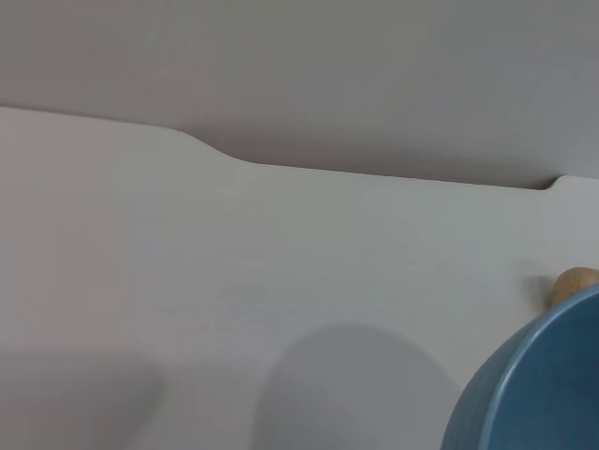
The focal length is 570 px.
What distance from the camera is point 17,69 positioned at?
1.055ft

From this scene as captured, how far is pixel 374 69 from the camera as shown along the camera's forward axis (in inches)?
14.98

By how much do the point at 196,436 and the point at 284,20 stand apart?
230mm

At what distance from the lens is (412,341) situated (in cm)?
35.8

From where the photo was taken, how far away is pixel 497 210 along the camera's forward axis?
489 millimetres

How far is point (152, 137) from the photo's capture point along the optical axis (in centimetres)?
37.2

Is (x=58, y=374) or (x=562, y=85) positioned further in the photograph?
(x=562, y=85)

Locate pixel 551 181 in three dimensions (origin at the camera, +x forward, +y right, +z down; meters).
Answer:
(0.570, 0.256, -0.046)

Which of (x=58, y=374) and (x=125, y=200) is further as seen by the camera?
(x=125, y=200)

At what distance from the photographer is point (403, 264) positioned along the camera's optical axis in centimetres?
39.8

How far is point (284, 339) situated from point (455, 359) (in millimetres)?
119

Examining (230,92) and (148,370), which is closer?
(148,370)

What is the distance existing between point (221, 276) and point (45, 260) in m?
0.092

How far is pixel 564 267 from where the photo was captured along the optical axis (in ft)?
1.571

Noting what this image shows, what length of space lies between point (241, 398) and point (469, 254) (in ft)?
0.748

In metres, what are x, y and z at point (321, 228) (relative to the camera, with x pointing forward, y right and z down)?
(0.386, 0.019, 0.001)

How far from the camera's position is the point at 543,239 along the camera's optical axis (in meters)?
0.490
